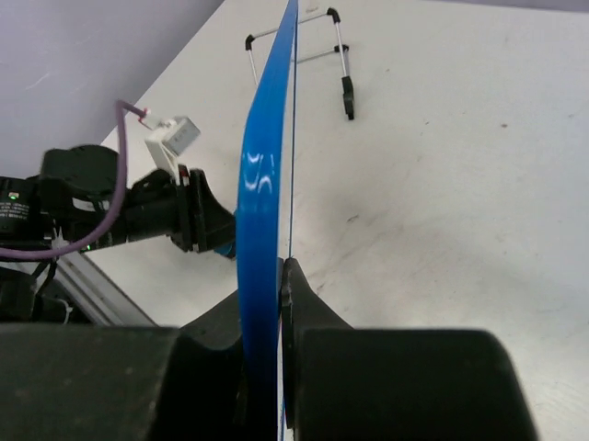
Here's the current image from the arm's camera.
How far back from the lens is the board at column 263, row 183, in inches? Somewhere near 2.5 inches.
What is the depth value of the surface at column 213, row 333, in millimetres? That's 73 millimetres.
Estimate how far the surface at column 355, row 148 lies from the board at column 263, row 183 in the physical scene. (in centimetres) Looks like 49.8 centimetres.
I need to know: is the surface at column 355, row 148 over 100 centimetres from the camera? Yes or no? No
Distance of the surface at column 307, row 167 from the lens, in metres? 0.554 metres or so.
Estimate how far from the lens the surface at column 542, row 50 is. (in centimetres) Maybe 50.3 centimetres.
